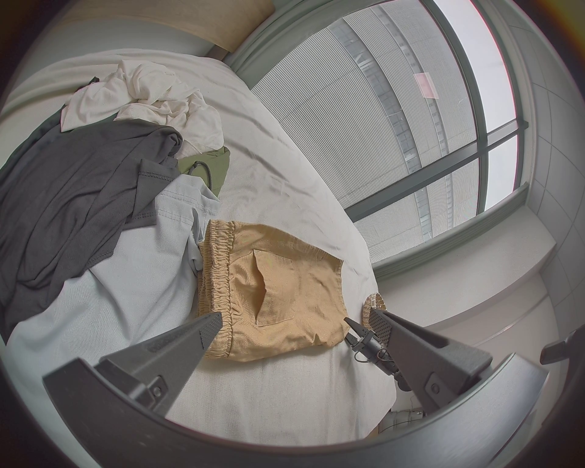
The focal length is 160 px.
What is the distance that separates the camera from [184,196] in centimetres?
17.9

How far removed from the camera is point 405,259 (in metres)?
1.625

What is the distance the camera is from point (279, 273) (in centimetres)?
27.5

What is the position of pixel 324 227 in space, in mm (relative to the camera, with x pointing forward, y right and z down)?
(650, 134, -27)

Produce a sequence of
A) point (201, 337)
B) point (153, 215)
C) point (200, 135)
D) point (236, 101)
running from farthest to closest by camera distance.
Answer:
1. point (236, 101)
2. point (200, 135)
3. point (153, 215)
4. point (201, 337)

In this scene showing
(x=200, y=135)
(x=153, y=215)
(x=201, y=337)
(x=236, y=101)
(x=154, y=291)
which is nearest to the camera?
(x=201, y=337)

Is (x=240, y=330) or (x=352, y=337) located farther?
(x=352, y=337)

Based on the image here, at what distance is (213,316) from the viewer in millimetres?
82

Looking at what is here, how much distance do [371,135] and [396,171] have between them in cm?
40.3

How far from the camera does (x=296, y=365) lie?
0.806 ft

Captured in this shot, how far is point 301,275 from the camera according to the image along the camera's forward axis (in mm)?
357

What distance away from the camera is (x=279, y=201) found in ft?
1.473

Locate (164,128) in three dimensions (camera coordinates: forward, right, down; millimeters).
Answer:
(159, -181, -150)

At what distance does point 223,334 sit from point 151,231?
0.448 ft

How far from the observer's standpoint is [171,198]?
0.163 meters

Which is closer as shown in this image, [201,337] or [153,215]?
[201,337]

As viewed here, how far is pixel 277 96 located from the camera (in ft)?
2.863

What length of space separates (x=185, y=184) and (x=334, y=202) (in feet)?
3.411

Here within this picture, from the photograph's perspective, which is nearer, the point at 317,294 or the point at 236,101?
the point at 317,294

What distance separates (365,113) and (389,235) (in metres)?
1.221

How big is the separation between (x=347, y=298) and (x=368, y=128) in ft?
3.849

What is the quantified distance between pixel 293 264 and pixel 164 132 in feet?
1.083

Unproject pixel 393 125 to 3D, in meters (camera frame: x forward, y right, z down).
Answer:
(0.927, 0.780, -0.836)
